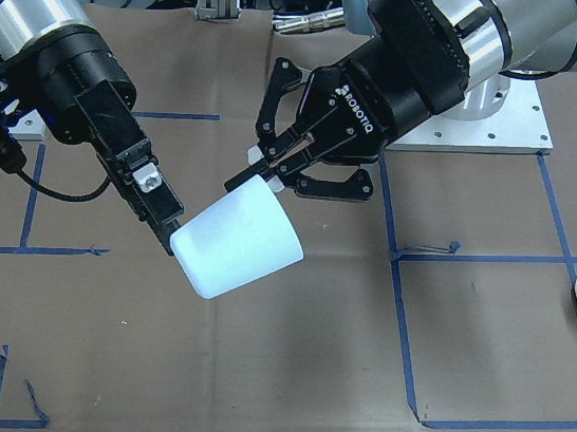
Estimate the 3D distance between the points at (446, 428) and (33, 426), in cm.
47.7
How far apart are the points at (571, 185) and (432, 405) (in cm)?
41.7
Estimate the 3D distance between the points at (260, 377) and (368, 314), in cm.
16.5
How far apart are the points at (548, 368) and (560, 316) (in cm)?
7.9
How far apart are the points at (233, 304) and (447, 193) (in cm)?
35.2
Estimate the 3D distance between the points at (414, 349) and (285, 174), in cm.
41.8
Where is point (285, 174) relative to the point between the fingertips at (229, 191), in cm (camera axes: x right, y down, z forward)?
4.3, -1.1, -1.1
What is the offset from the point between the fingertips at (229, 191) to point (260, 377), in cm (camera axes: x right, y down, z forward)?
2.0, 17.1, 31.4
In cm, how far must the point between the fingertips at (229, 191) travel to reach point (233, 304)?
37.4
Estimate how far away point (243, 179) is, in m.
0.565
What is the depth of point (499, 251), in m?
0.992
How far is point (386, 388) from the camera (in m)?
0.886
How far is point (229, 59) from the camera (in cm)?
114.9
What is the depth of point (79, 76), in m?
0.547
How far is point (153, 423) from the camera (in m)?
0.852
